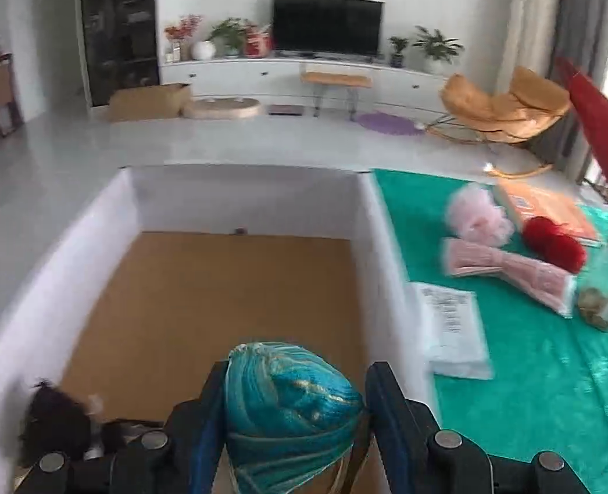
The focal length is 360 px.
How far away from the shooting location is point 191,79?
2.671m

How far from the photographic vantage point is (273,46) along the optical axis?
102.57 inches

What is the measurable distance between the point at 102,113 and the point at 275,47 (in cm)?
169.1

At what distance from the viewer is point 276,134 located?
2.278 metres

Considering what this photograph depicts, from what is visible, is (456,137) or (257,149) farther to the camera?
(456,137)

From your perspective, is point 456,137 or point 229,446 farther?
point 456,137

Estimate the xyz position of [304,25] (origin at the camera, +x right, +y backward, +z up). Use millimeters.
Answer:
(8, -2486, 1779)

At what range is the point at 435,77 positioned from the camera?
2.513 metres

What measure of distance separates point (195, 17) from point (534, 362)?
3.224 metres

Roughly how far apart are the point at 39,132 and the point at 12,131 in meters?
0.699

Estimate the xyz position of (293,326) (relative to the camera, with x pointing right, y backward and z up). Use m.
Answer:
(-0.011, -0.348, -0.079)

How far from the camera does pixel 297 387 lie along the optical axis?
9.1 cm

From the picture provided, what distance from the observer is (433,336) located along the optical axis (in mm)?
320

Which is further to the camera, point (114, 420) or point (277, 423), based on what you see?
point (114, 420)

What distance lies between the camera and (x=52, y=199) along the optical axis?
5.470 ft

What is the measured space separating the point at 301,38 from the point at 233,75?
24.59 inches

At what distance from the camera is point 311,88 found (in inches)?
104.58

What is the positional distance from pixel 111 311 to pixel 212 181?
0.643 ft

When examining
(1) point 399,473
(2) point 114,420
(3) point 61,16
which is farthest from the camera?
(3) point 61,16

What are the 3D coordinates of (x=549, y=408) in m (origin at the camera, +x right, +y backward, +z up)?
(0.248, -0.270, -0.155)

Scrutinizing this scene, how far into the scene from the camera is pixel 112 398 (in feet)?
0.870

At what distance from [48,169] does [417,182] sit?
7.871ft

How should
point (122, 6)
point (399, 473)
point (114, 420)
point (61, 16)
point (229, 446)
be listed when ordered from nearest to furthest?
point (399, 473)
point (229, 446)
point (114, 420)
point (122, 6)
point (61, 16)
